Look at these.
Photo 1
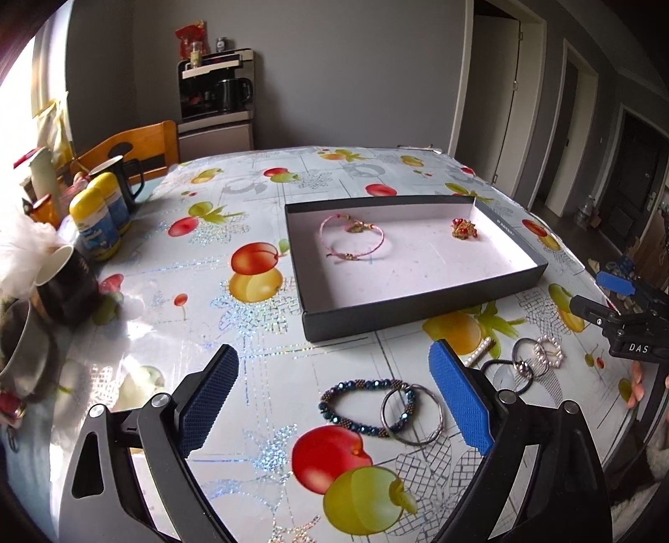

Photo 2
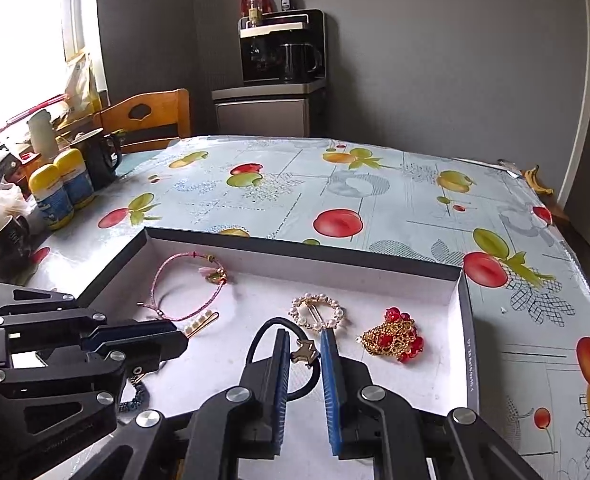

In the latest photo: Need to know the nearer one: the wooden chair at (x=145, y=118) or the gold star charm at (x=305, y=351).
gold star charm
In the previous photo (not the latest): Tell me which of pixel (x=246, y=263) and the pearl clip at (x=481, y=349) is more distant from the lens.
pixel (x=246, y=263)
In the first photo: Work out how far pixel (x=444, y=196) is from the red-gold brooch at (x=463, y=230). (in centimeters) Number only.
5.7
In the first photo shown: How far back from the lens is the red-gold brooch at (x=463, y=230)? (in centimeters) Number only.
33.0
